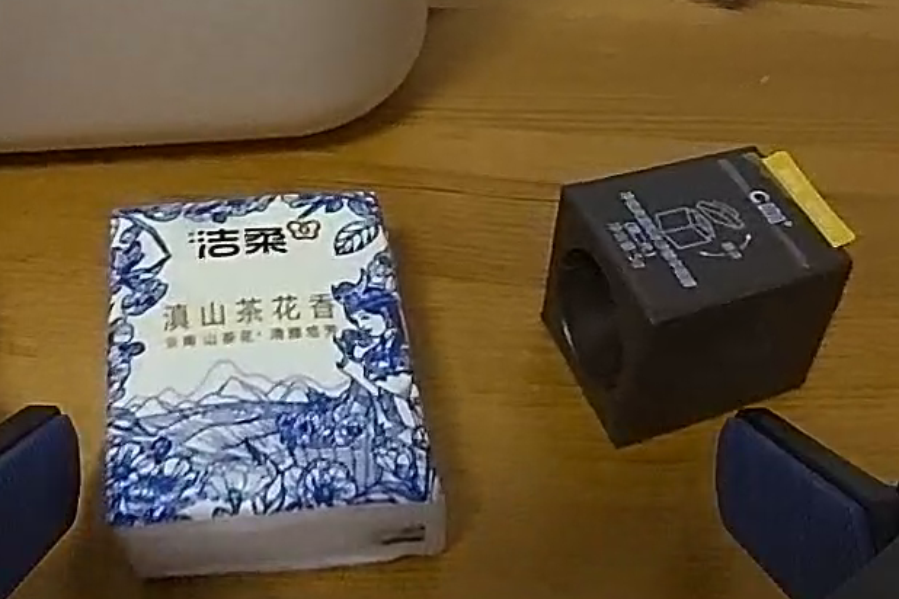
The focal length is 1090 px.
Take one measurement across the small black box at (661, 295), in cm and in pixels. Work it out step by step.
True size ~ 5.1 cm
Edges: (548, 329), (834, 245)
Size in the image = sqrt((834 - 548)**2 + (329 - 245)**2) = 298 px
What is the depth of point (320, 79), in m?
0.218
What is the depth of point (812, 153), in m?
0.241
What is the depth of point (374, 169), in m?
0.232
